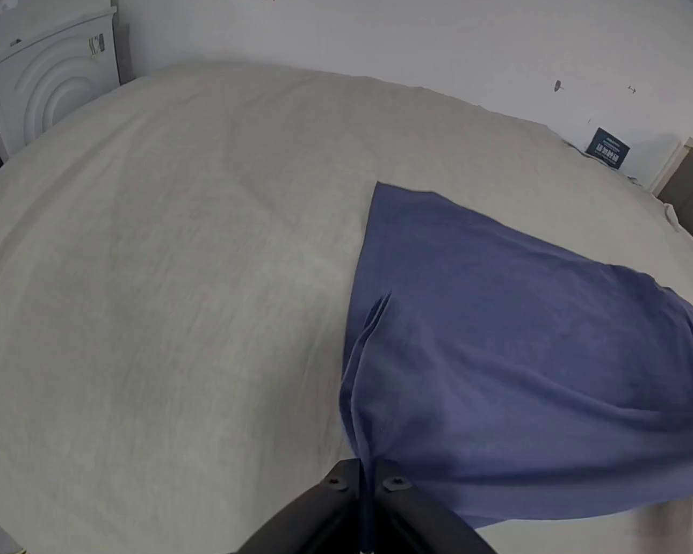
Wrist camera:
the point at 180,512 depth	12.6 cm
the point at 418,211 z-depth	31.9 cm
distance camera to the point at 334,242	28.3 cm
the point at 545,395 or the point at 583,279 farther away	the point at 583,279
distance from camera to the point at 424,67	84.9 cm
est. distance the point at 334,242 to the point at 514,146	55.3 cm
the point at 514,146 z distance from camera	58.2 cm
